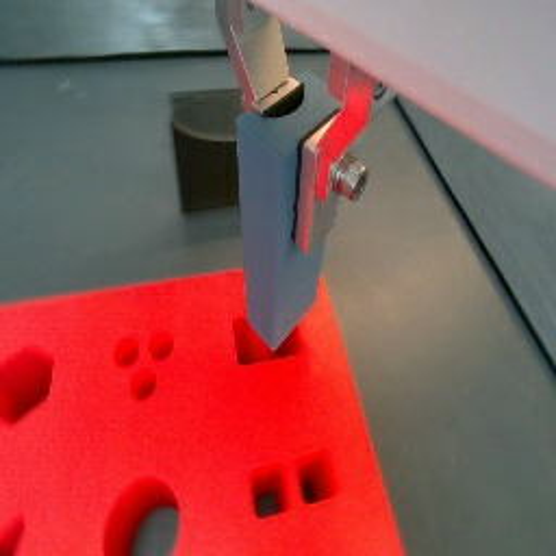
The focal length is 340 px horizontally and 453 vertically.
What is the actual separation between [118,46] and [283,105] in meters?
0.42

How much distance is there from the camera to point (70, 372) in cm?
19.3

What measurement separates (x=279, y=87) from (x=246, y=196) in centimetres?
3.3

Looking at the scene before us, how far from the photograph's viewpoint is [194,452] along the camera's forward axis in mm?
178

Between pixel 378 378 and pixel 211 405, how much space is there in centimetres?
13.7

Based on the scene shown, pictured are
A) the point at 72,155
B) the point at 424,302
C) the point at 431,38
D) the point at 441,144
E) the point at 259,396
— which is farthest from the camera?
the point at 441,144

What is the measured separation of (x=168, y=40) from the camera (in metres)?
0.46

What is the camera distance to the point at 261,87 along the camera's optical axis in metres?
0.12

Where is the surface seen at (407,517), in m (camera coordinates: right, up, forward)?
(0.088, -0.115, 0.218)

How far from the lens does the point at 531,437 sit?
0.820 ft

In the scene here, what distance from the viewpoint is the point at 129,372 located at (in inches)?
7.74

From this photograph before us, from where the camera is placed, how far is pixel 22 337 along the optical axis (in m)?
0.20

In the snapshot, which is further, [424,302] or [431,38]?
[424,302]

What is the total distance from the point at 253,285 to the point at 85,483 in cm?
11.1

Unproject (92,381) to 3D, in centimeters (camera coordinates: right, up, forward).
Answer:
(-10.2, -4.3, 19.2)

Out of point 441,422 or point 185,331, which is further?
point 441,422

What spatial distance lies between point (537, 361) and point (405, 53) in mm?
304

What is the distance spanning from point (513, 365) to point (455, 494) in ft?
0.35

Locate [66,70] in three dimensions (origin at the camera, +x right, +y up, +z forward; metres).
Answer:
(-0.264, 0.203, 0.433)

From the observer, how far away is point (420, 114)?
0.43m

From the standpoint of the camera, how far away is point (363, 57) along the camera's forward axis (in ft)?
0.23

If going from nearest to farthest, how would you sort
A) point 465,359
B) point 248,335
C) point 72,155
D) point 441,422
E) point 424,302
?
point 248,335, point 441,422, point 465,359, point 424,302, point 72,155

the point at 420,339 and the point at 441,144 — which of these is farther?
the point at 441,144
